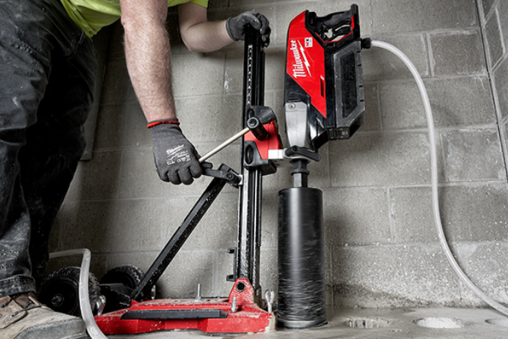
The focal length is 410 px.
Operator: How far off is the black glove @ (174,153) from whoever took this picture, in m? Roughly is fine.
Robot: Relative to the camera, the black glove @ (174,153) sits at a depth of 1.15 m.
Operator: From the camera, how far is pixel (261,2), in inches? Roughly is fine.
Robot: Looking through the camera, pixel (261,2) is about 67 in away.
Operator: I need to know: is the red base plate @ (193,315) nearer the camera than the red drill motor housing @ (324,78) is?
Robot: Yes.
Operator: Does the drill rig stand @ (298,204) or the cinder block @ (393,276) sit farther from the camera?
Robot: Of the drill rig stand @ (298,204) and the cinder block @ (393,276), the more distant from the viewpoint is the cinder block.
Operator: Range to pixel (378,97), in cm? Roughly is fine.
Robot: The distance between the lens and pixel (378,97) is 157 cm.
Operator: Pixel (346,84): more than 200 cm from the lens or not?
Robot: No.
